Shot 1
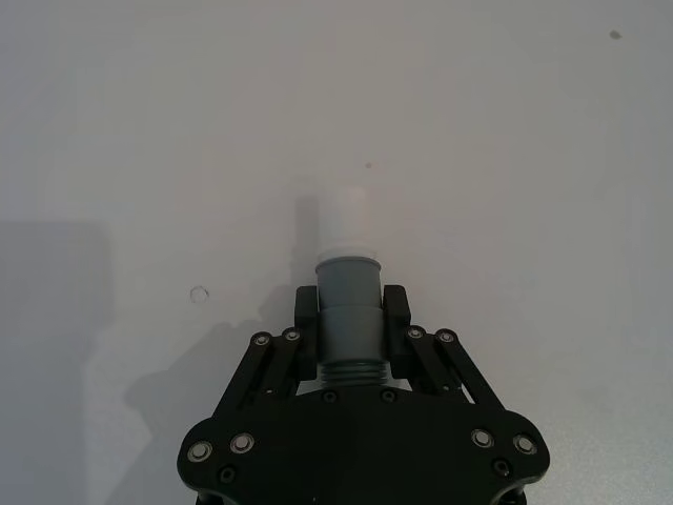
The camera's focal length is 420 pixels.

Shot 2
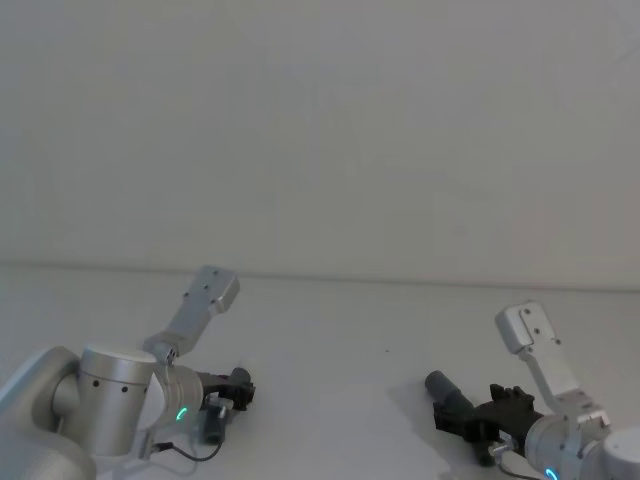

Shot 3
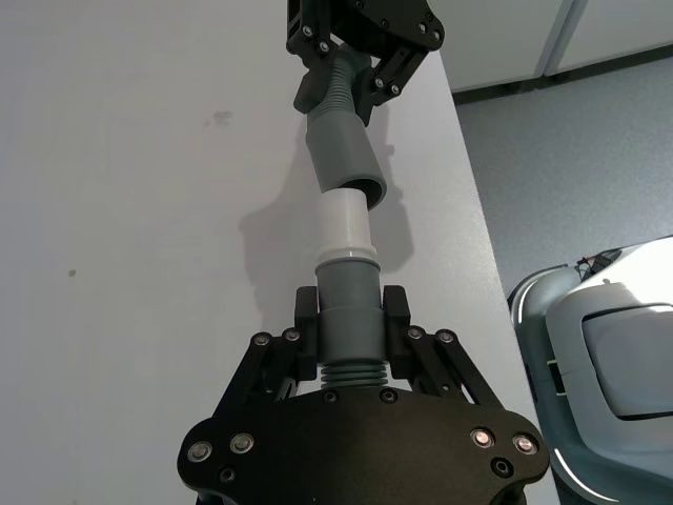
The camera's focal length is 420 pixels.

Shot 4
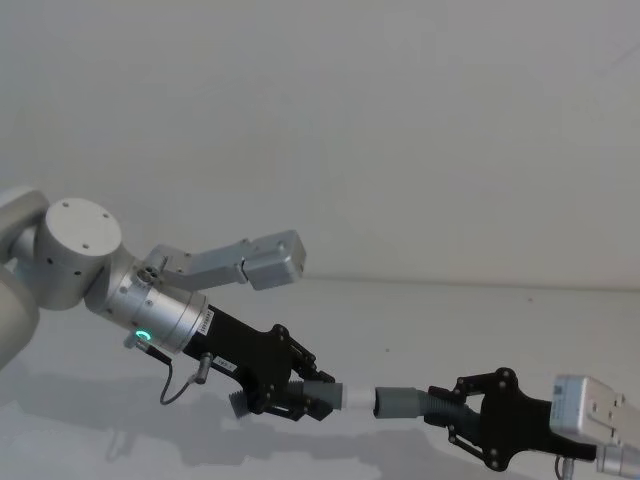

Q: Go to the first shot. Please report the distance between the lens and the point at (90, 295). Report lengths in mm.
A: I'd say 164 mm.
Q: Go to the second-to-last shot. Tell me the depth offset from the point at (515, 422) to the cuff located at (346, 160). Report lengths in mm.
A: About 68 mm.
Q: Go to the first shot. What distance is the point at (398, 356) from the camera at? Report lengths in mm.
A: Looks like 144 mm.
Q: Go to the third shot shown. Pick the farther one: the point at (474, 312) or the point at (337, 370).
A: The point at (474, 312) is more distant.
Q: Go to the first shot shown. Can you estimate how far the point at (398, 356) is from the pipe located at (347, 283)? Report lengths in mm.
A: They're about 32 mm apart.
